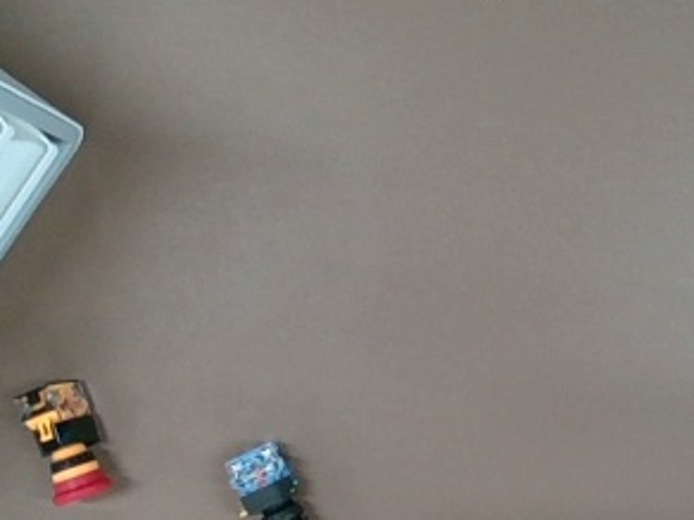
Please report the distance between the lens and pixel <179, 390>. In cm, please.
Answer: 59.6 centimetres
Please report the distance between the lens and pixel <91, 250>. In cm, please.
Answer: 60.4 centimetres
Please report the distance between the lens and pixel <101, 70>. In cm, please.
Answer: 60.9 centimetres
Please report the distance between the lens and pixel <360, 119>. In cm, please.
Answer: 59.8 centimetres
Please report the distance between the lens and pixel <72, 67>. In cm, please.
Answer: 61.0 centimetres
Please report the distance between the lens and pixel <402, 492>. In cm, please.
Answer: 58.4 centimetres
